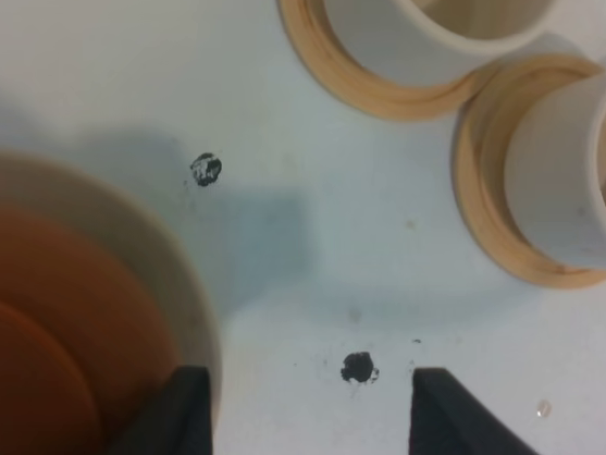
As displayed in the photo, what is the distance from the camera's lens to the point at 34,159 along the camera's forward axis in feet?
0.550

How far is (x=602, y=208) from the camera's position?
16.6 centimetres

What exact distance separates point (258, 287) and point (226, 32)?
7.1 cm

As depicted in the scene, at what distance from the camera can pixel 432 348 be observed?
19.8 cm

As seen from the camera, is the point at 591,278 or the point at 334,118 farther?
the point at 591,278

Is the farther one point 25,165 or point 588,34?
point 588,34

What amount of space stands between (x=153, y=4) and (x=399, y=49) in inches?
2.63

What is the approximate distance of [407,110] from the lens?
0.196m

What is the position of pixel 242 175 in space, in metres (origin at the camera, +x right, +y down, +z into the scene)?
(-0.017, -0.014, 0.183)

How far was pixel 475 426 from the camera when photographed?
0.092 m

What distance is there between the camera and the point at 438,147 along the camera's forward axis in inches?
7.89

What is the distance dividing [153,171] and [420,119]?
8.0 centimetres

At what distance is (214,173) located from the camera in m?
0.181

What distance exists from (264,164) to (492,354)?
0.090 m

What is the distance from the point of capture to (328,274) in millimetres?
189

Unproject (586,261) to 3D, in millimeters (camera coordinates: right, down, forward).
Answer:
(80, 10, 189)

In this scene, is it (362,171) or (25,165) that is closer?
(25,165)
